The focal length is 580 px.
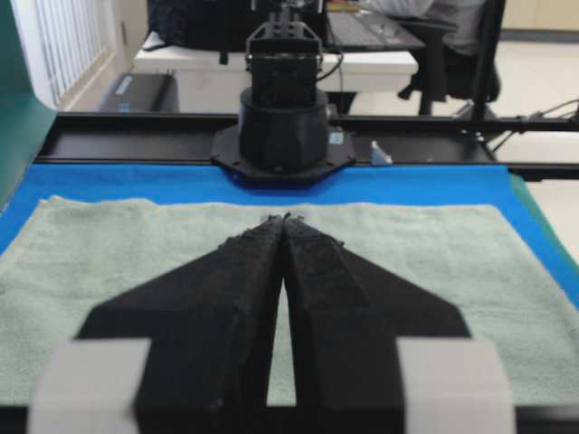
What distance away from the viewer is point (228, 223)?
669mm

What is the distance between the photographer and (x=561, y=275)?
1.975ft

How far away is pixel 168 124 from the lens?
2.974ft

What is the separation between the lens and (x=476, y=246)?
2.097 ft

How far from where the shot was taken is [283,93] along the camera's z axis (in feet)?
2.341

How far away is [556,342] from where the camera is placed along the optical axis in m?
0.088

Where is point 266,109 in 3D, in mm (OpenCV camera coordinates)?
(-16, -129, 717)

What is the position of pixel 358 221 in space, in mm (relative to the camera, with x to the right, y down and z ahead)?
(93, 9, 672)

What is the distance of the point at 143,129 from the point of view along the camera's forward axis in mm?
910

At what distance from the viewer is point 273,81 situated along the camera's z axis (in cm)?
70.7

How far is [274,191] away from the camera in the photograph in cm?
74.7

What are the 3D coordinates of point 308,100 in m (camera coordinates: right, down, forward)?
(0.037, -0.140, 0.717)
